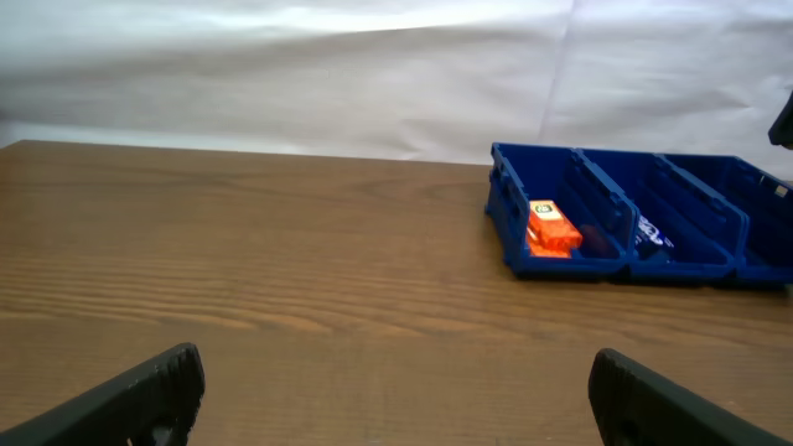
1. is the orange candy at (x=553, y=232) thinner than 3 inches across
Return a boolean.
True
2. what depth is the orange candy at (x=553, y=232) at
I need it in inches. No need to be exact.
15 inches
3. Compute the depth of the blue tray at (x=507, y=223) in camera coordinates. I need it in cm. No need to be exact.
41 centimeters
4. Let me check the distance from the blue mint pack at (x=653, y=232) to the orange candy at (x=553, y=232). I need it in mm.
111 millimeters
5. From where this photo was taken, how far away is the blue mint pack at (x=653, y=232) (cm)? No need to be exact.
40 centimeters
